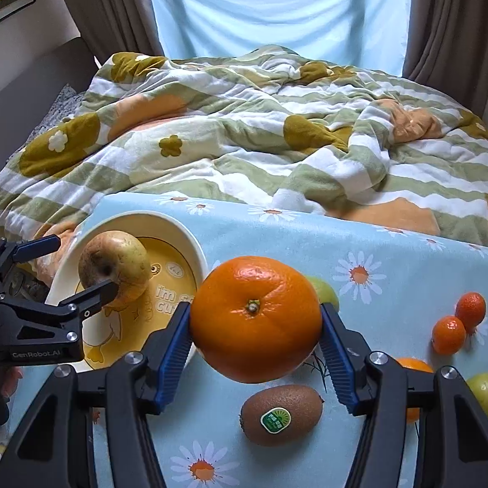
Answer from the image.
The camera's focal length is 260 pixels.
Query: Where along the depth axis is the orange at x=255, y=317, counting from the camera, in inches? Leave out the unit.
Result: 3.6
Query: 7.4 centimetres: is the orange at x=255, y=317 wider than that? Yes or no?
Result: No
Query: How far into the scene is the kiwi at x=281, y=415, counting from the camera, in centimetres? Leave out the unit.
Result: 15.3
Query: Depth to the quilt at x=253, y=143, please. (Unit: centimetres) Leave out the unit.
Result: 61.0
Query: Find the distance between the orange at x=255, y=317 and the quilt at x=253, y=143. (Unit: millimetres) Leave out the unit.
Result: 589
